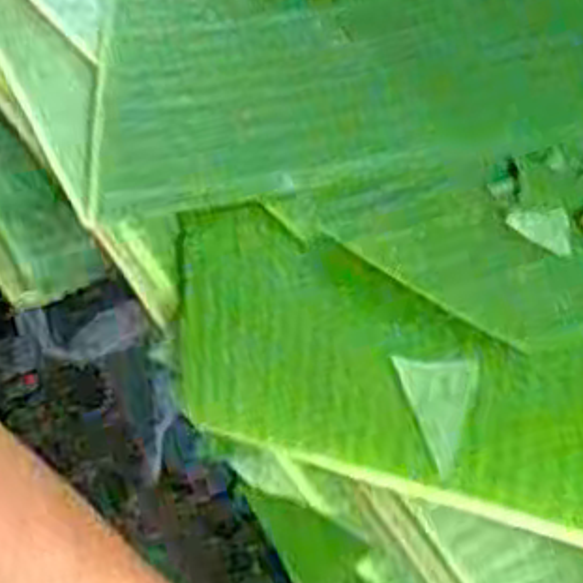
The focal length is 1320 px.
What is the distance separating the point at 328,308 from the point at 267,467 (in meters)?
0.076

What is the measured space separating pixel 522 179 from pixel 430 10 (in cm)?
8.8

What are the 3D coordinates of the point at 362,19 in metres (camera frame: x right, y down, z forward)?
(0.031, -0.120, 0.578)

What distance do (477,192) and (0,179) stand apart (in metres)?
0.208

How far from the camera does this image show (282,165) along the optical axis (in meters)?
0.556

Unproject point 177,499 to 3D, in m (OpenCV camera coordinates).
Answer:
(-0.049, 0.089, 0.581)

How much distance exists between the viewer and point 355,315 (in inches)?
21.06

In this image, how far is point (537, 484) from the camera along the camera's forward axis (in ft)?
1.629

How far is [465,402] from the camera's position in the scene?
1.696 feet

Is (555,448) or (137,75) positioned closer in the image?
(555,448)

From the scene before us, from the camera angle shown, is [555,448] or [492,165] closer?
[555,448]

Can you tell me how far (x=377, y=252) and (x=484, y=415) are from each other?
0.079 m

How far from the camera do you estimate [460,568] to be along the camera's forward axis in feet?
1.782

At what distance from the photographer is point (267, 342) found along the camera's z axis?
1.802ft

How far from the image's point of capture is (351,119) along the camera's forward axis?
1.847 feet

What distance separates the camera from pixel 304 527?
0.564 metres

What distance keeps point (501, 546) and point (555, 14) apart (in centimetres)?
24.1

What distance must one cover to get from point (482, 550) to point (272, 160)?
181 millimetres

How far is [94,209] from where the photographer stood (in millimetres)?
546

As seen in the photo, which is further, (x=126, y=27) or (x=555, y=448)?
(x=126, y=27)

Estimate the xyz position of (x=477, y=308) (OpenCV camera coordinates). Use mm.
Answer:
(75, 7, 536)
